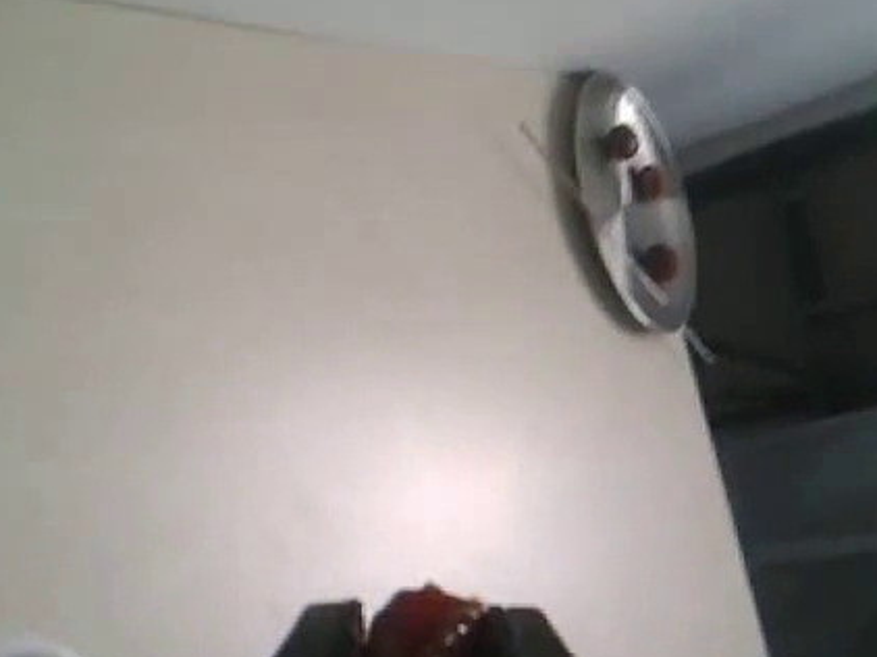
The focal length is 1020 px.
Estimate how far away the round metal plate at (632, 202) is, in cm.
77.2
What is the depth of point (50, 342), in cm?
34.7
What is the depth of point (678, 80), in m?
0.925
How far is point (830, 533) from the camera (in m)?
2.057
